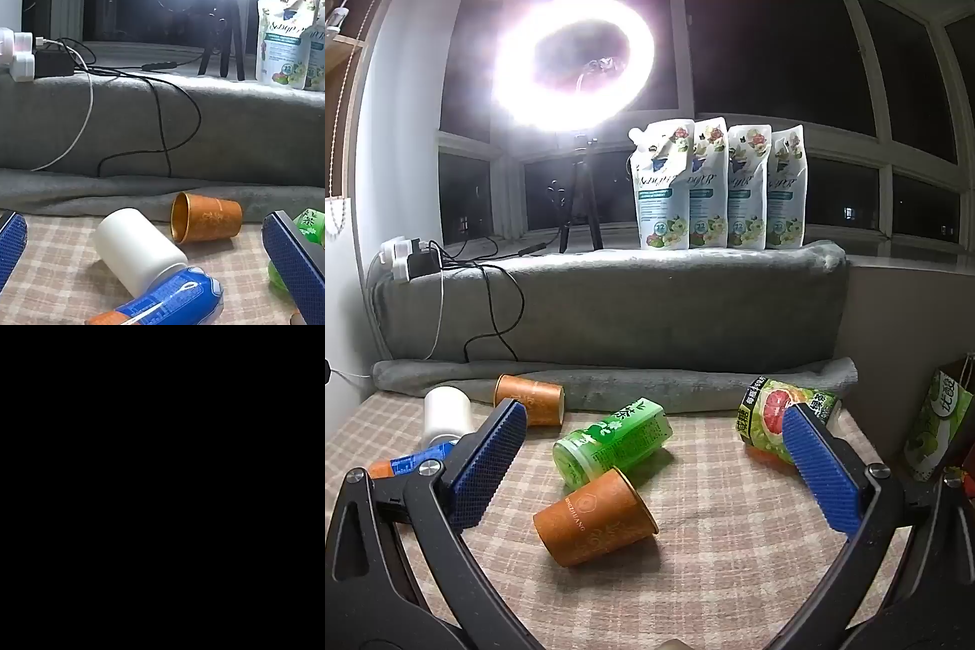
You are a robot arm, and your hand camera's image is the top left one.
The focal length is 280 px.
(1) Tell me the distance between the camera and the white cup at (136, 249).
Solution: 0.27 metres
(2) how far the white cup at (136, 249) from the spot at (293, 264)
Solution: 0.21 metres
(3) Is the separation between the power strip at (25, 55) and the camera under 0.65 metres? (yes/no)
Solution: yes
(4) the depth at the rolled grey blanket at (105, 189)?
Solution: 0.41 metres
(5) please estimate depth for the spot at (128, 179)
Solution: 0.42 metres
